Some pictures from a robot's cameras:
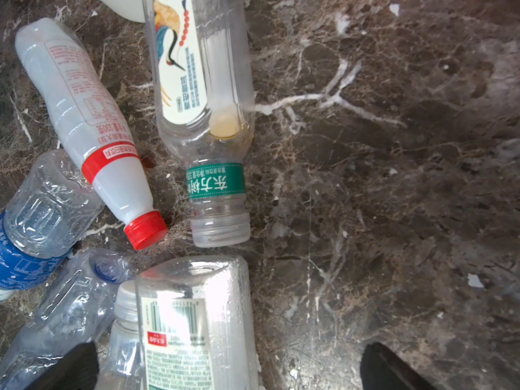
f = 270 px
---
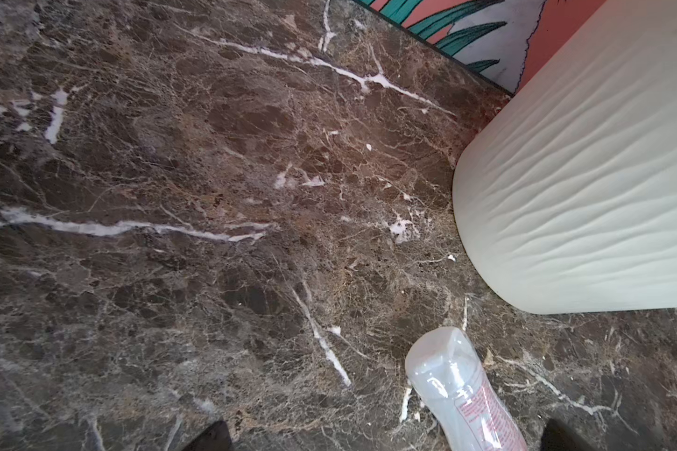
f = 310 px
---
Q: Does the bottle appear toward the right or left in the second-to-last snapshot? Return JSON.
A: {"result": "left"}
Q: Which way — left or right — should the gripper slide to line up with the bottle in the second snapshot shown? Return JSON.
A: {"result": "right"}
